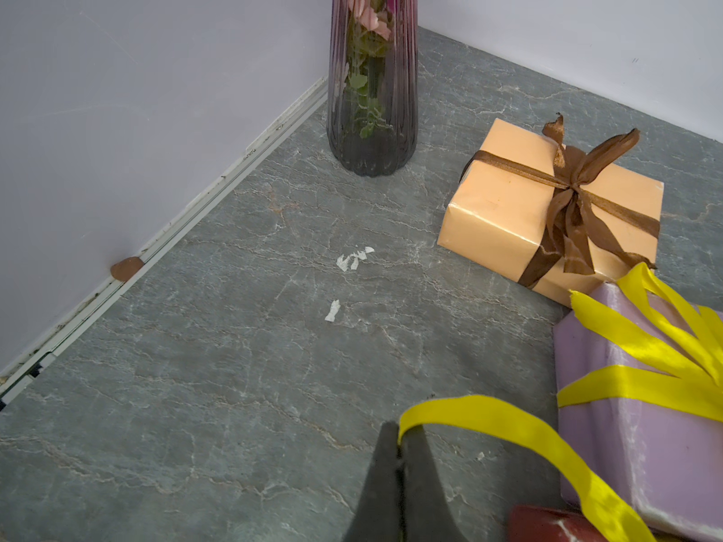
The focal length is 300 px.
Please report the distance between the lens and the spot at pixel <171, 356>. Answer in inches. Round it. The depth is 10 inches.
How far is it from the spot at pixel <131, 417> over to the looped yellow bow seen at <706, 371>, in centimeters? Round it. About 39 centimeters.
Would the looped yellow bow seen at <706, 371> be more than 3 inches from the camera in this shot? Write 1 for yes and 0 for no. 1
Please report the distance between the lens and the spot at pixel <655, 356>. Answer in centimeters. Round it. Looks like 17 centimeters.
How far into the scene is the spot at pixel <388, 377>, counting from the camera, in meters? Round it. That's 0.25 meters.
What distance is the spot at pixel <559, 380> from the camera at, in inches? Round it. Estimated at 9 inches.
